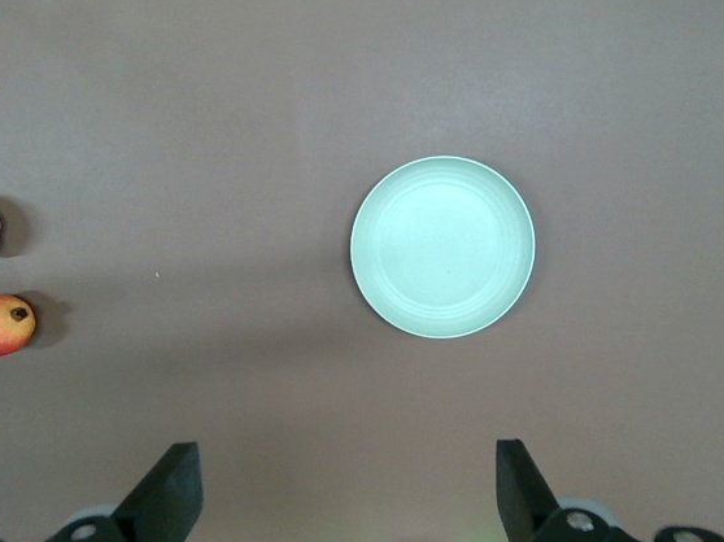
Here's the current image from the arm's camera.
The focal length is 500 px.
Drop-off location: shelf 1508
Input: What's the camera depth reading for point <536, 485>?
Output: approximately 0.118 meters
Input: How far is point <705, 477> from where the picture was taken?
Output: approximately 0.669 meters
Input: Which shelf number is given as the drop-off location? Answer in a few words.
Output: Shelf 1508
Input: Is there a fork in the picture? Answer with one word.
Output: No
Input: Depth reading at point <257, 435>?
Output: approximately 0.696 meters
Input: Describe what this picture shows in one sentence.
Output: Two dark gripper fingers reach in over a plain greyish surface holding a pale green round plate, with a red and yellow fruit partly visible at the left edge.
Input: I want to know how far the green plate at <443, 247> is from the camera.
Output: approximately 0.627 meters
